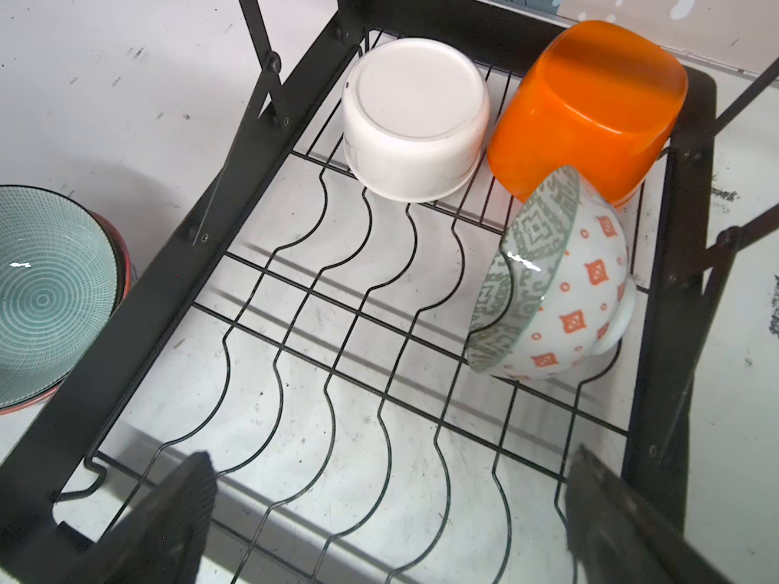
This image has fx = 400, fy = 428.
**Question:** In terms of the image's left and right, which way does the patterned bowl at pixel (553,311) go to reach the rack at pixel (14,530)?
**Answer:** Left.

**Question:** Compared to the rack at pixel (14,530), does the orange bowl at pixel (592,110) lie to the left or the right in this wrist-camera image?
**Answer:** Right.

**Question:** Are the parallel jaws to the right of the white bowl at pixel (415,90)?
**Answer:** No.

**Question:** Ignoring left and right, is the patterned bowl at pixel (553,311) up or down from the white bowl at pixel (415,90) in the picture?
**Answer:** Down.

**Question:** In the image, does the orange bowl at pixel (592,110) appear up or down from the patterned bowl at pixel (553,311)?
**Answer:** Up.

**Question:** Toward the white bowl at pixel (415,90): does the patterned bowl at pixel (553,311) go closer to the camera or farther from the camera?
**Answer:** Farther.

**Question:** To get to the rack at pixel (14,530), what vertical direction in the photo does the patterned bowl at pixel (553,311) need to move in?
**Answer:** Down.

